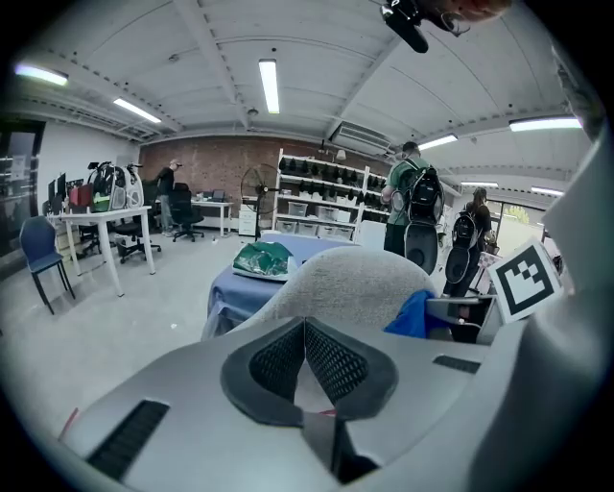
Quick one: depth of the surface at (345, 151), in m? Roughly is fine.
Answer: 3.43 m
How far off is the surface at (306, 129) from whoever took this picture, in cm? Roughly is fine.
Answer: 318 cm
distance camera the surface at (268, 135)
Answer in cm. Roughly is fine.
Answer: 312 cm
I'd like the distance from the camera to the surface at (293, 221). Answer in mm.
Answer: 3386 mm
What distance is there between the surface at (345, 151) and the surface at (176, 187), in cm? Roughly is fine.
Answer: 420 cm
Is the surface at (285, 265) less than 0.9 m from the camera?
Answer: Yes
